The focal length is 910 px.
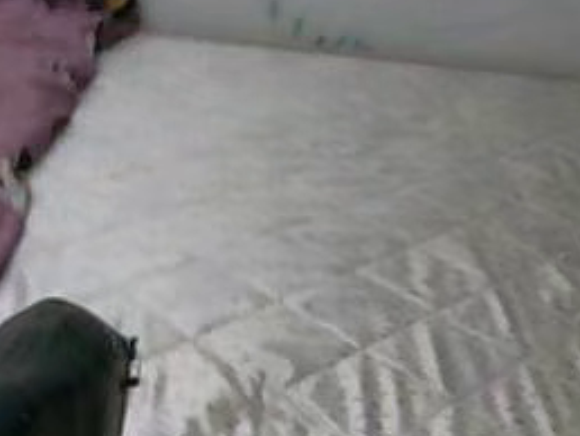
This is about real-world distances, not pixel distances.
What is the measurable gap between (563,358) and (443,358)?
4.21 inches

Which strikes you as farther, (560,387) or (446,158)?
(446,158)

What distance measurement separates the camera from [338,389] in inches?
27.30

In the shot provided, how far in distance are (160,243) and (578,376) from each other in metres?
0.401

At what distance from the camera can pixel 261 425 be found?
649 mm

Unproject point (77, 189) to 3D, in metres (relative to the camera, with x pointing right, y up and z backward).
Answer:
(-0.214, 0.026, -0.951)

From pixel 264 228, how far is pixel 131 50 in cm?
53.7

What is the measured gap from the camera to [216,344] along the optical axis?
0.731 metres

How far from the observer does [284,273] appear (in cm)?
83.9

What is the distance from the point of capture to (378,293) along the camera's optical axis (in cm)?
82.1

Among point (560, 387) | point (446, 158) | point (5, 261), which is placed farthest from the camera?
point (446, 158)

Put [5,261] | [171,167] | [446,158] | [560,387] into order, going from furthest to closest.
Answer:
[446,158] → [171,167] → [5,261] → [560,387]

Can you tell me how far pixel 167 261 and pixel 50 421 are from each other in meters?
0.770

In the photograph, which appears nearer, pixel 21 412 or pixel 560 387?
pixel 21 412

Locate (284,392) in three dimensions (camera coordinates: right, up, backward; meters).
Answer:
(-0.003, -0.134, -0.685)

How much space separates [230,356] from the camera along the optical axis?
2.364ft

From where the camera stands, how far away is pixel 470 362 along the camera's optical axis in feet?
2.419

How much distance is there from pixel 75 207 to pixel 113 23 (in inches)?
20.33

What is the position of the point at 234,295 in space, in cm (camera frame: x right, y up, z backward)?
(-4.6, -6.9, -79.7)

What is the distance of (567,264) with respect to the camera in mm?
905

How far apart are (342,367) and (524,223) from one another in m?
0.352

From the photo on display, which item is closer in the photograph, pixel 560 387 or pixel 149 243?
pixel 560 387

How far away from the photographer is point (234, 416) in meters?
0.654
